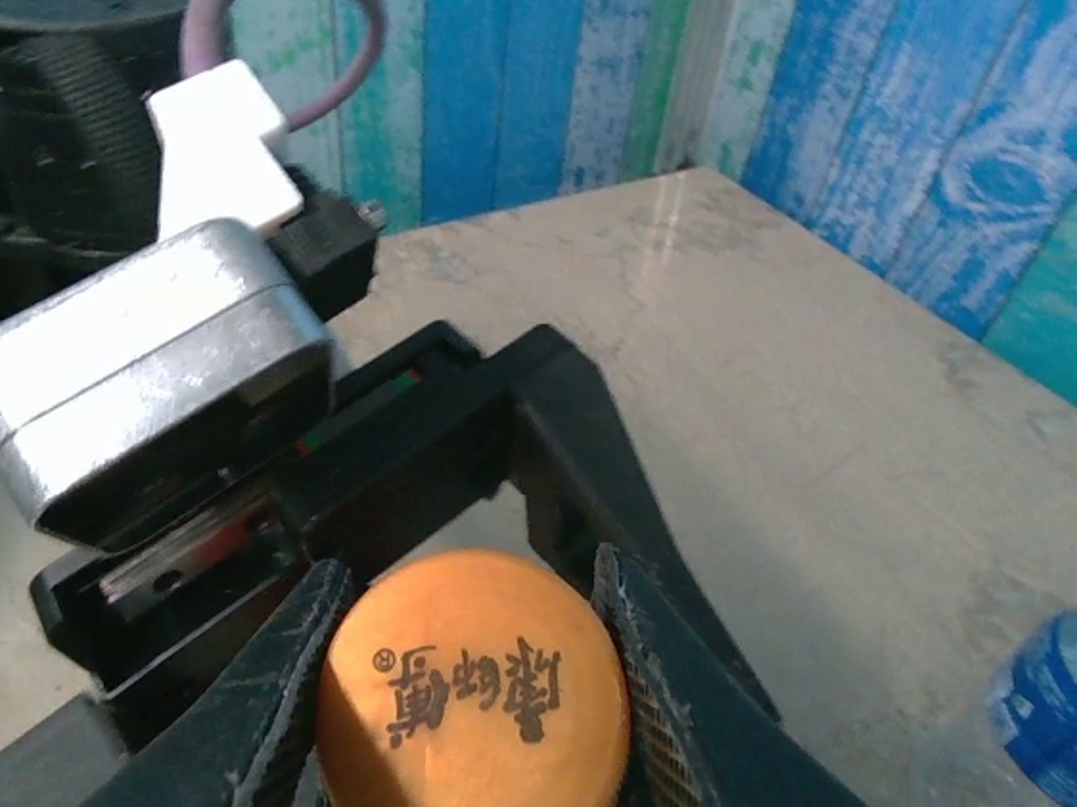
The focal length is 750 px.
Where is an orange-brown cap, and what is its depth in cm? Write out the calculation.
Position in the image: (474, 683)
Edges: (324, 678), (623, 678)
Size in the image = 623 - 324 = 299 px
True size: about 2.6 cm
Distance from the camera = focal length * true size / size in the image = 750 * 2.6 / 299 = 6.5 cm
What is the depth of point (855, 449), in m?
0.495
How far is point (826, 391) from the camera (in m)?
0.537
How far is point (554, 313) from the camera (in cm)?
59.9
